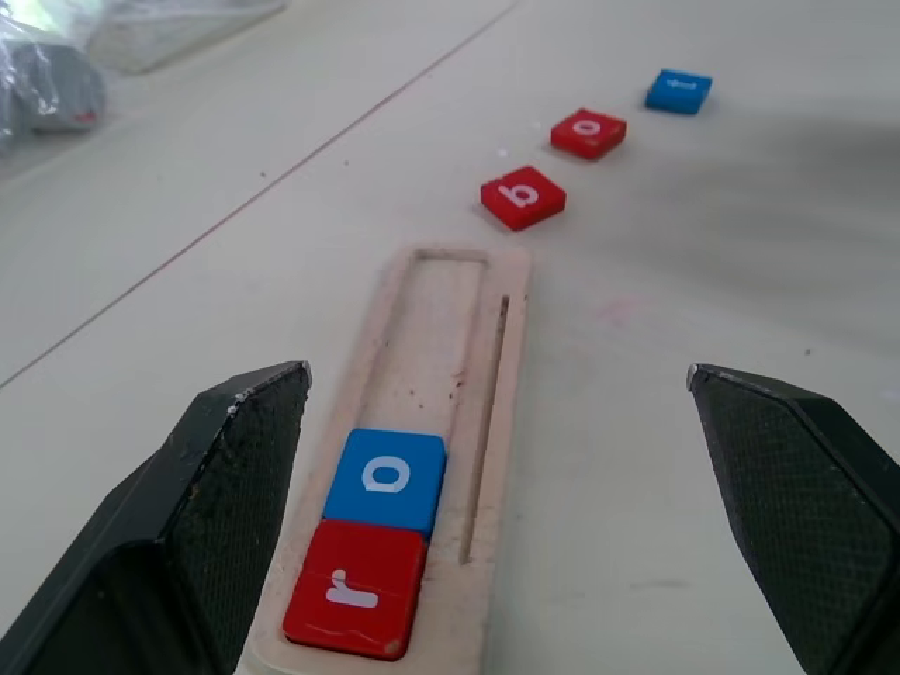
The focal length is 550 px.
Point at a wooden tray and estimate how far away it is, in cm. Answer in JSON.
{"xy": [439, 350], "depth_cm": 19.8}
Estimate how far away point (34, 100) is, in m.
0.31
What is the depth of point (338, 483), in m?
0.16
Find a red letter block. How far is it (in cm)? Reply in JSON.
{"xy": [523, 197], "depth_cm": 25.0}
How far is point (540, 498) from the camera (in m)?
0.16
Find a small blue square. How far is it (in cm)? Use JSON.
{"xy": [388, 477], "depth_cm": 16.0}
